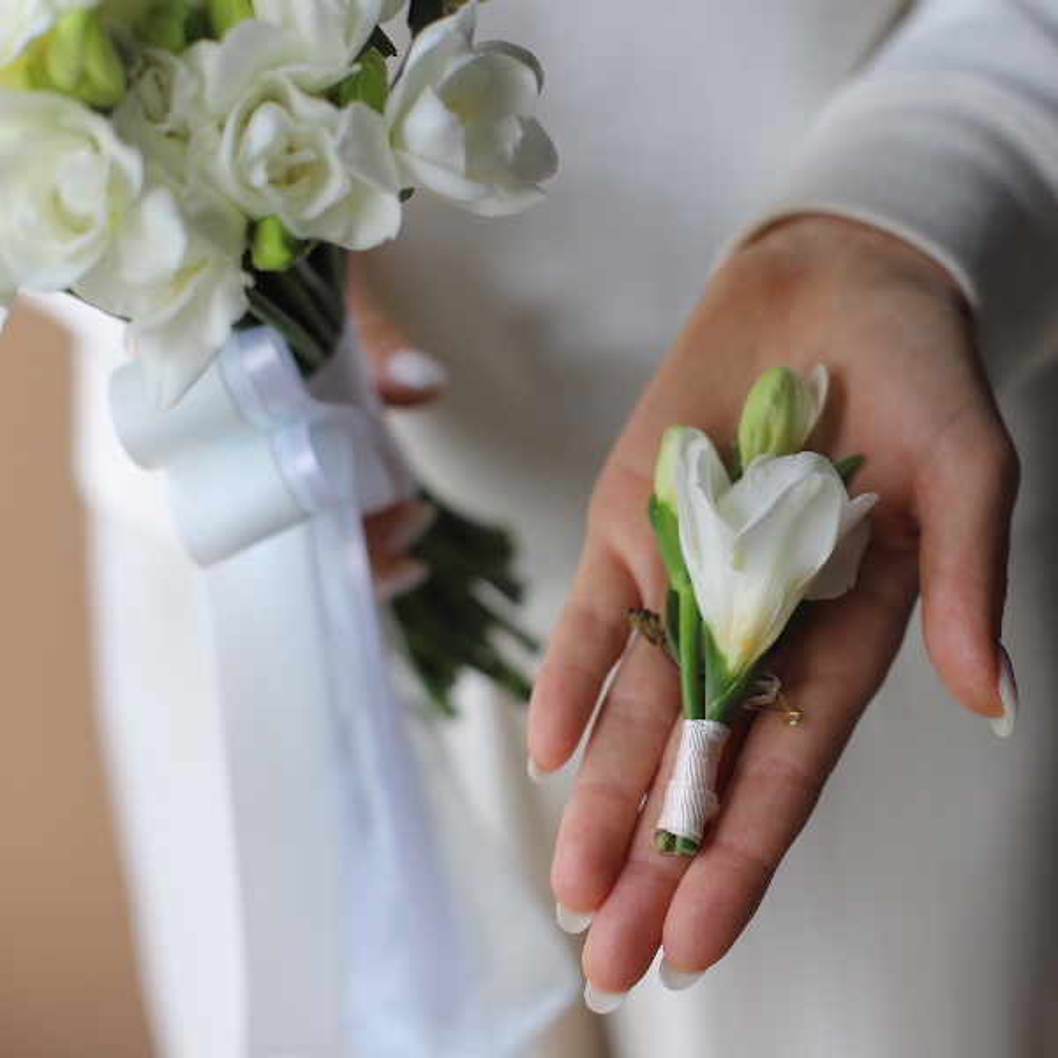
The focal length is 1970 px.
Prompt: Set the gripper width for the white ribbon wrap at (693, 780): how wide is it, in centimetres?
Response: 0.9 centimetres

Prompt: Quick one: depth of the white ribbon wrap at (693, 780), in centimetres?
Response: 41.2 centimetres

